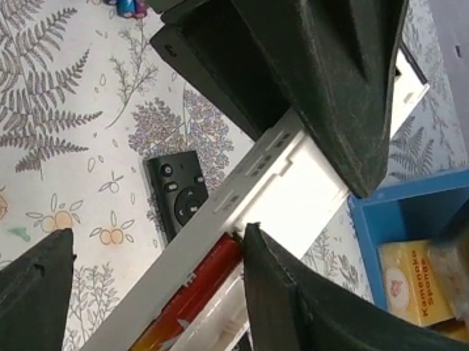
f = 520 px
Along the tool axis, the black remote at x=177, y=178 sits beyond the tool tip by 13.8 cm.
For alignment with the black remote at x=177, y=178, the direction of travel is right.
